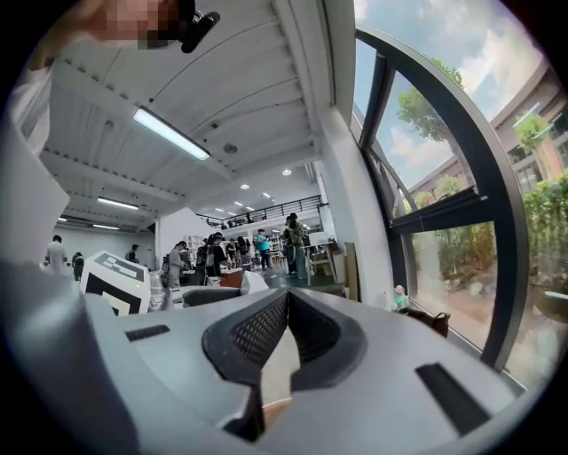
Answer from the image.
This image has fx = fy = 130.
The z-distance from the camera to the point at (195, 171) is 2432 mm.
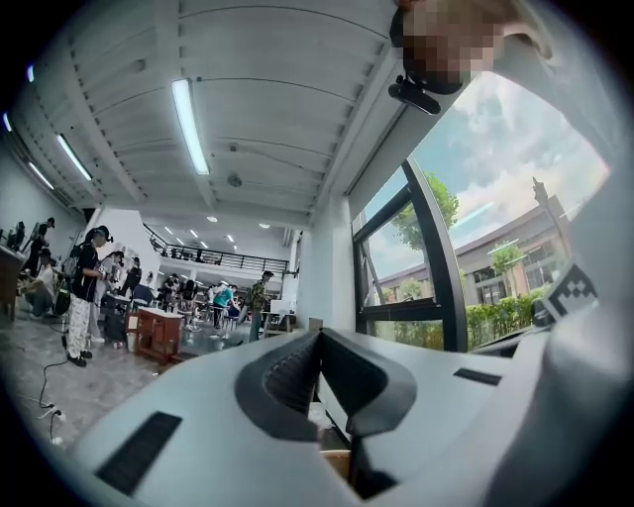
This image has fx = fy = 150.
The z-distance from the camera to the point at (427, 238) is 754 mm.
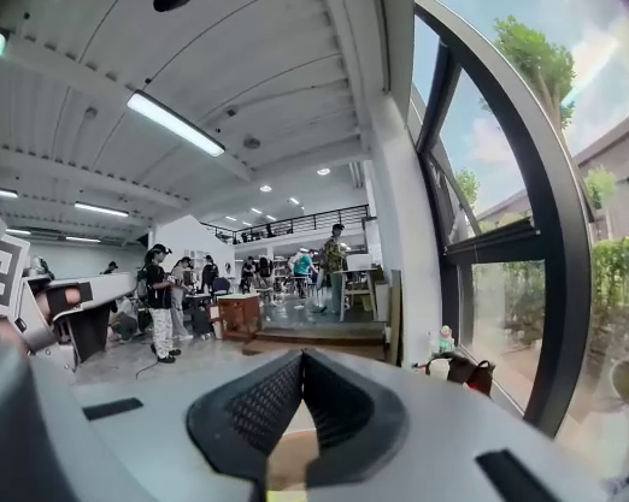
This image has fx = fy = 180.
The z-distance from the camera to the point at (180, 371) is 1538 mm.
